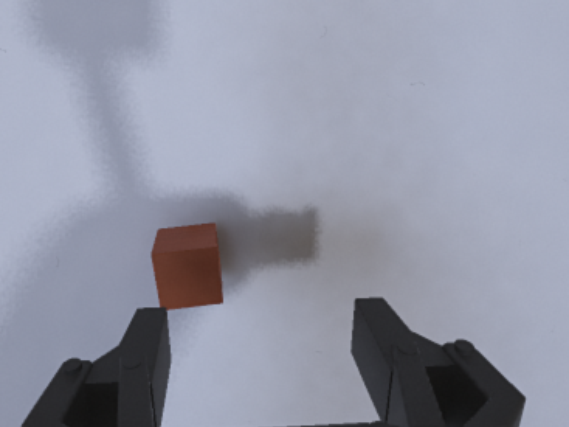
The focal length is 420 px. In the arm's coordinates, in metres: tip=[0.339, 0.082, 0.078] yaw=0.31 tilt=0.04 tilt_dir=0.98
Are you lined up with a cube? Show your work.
Cube: at (188, 266)
Spot straight below the gripper: (241, 226)
Error right in the picture ≈ -0.027 m
Error up in the picture ≈ -0.005 m
Picture right, in the arm's axes = (cos(yaw), sin(yaw)) = (cos(0.31), sin(0.31)) = (0.952, 0.305)
Picture up, in the arm's axes = (-sin(yaw), cos(yaw)) = (-0.305, 0.952)
Move = error right × picture right + error up × picture up = -0.027 × (0.952, 0.305) + (-0.005) × (-0.305, 0.952) = (-0.024, -0.013) m
New position = tip + move = (0.339, 0.082) + (-0.024, -0.013) = (0.315, 0.069) m
Distance to move = √((-0.024)² + (-0.013)²) = 0.027 m
Lined up (within 0.02 m)? 0.027 ≥ 0.02, so no
